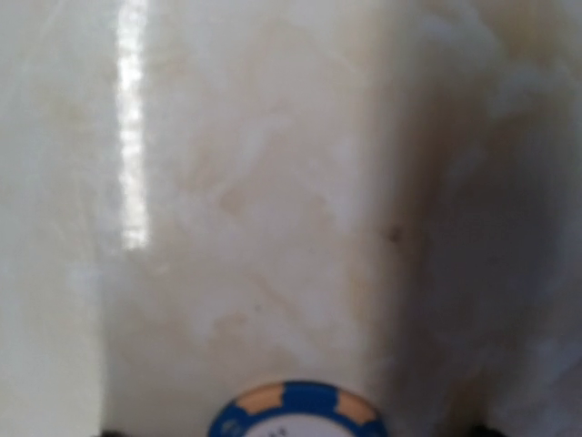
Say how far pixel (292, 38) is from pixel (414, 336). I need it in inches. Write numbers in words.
Two inches
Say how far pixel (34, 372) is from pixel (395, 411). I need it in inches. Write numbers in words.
Three inches
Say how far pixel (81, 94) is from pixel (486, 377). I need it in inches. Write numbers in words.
Four inches
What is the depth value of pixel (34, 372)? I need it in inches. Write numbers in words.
Four inches
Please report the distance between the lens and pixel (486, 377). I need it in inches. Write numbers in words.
Three inches
